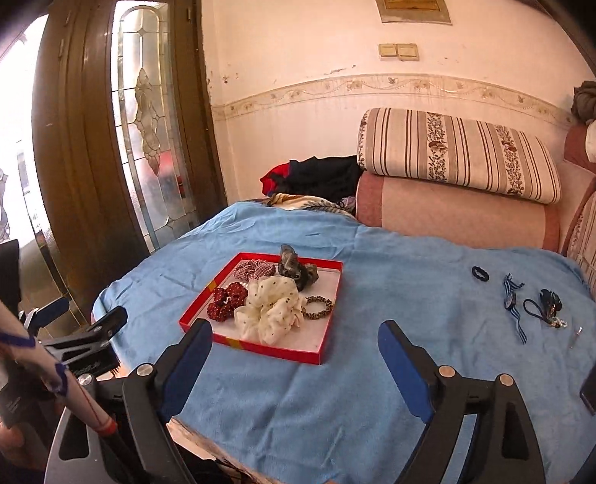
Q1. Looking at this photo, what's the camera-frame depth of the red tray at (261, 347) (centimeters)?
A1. About 32.6 centimeters

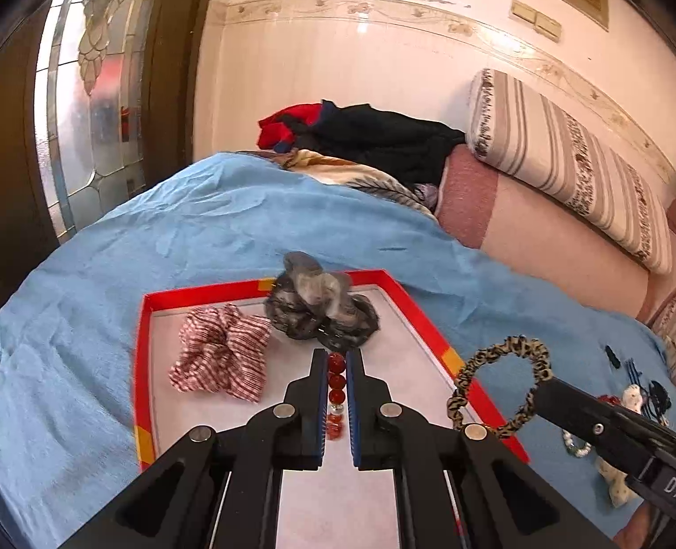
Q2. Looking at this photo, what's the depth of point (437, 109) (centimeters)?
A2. About 64.1 centimeters

